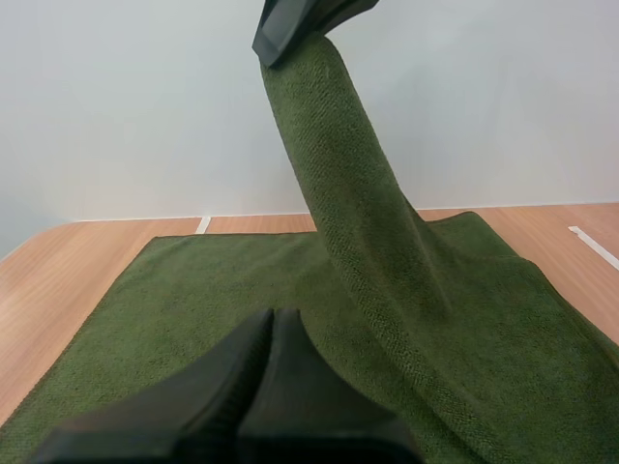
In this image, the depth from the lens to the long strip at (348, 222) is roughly 9 in.
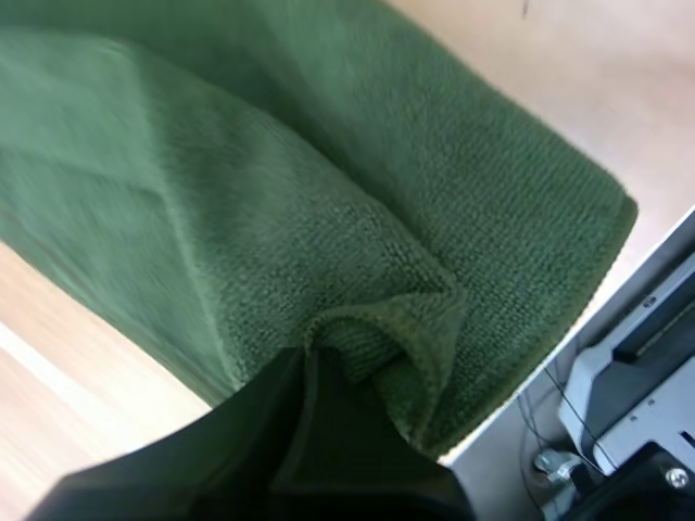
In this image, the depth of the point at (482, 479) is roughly 36 in.
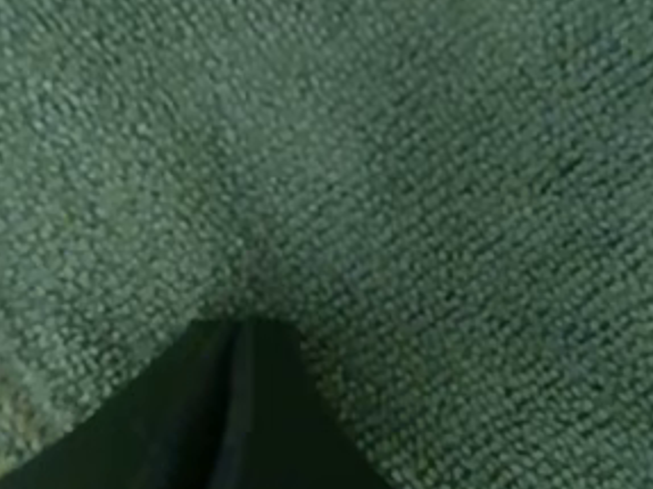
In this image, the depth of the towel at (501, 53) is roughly 5 in.
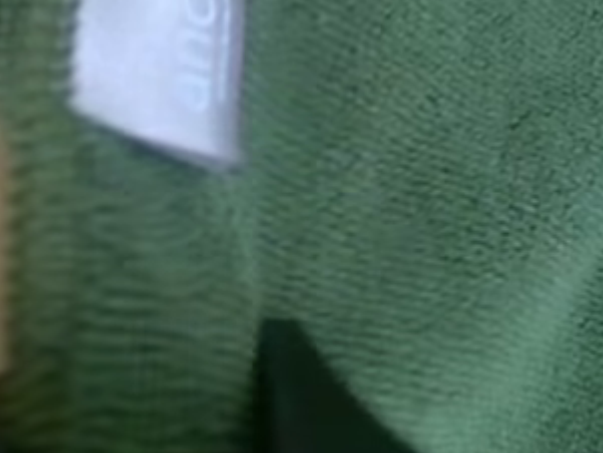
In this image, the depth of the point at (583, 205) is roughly 7 in.
